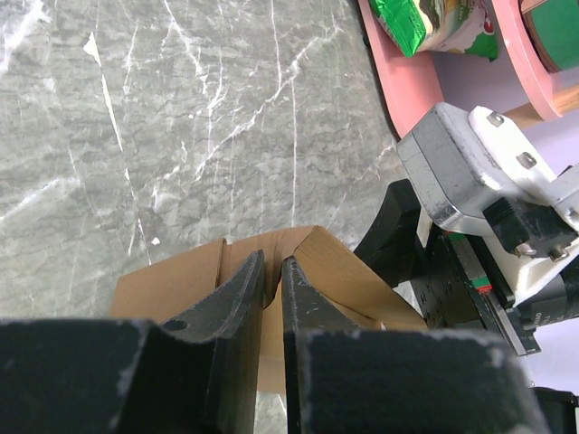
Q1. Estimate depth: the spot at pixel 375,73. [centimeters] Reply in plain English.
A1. The distance from the camera to the spot at pixel 375,73 is 56.0 cm.

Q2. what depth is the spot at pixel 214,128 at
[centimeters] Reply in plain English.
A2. Looking through the camera, the spot at pixel 214,128 is about 33.7 cm away.

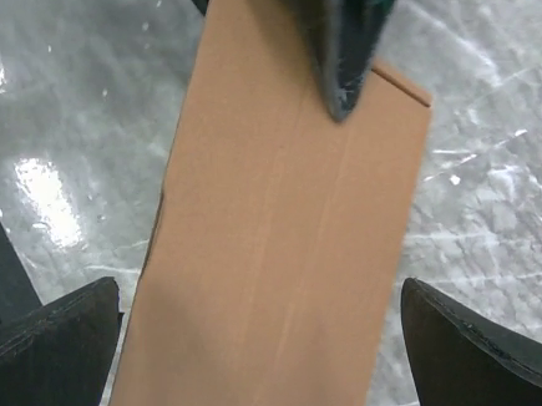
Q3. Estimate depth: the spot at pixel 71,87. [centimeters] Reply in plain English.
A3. The distance from the camera to the spot at pixel 71,87 is 27.6 cm.

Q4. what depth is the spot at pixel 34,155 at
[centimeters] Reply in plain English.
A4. Looking through the camera, the spot at pixel 34,155 is about 27.2 cm away.

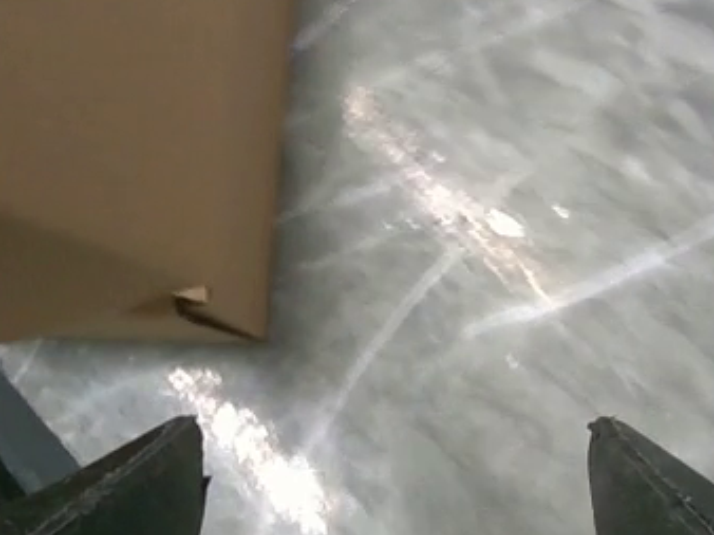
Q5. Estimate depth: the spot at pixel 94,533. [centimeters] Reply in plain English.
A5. The distance from the camera to the spot at pixel 94,533 is 10.2 cm.

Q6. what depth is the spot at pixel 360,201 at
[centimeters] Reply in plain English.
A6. Looking through the camera, the spot at pixel 360,201 is about 24.2 cm away.

